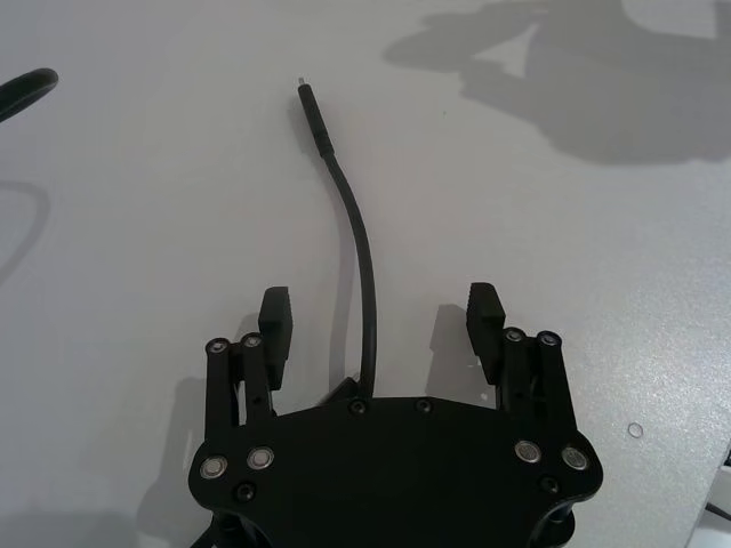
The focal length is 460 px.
**Question:** From where the camera is, is the surface at [514, 31] the more distant one compared to the surface at [46, 510]?
**Answer:** Yep

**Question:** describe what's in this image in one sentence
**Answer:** A black two-finger gripper is open over a pale surface, with a thin black cable running out between its fingers, part of another dark cable at the left edge, and shadows at the upper right.

**Question:** Could you check which is nearer to the camera, the surface at [310, 95] or the surface at [580, 450]?
**Answer:** The surface at [580, 450]

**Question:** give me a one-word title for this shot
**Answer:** Gripper

**Question:** Of the table at [571, 227] and the surface at [419, 53], which lies nearer to the camera?
**Answer:** The table at [571, 227]

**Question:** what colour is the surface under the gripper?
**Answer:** It's a pale white-grey.

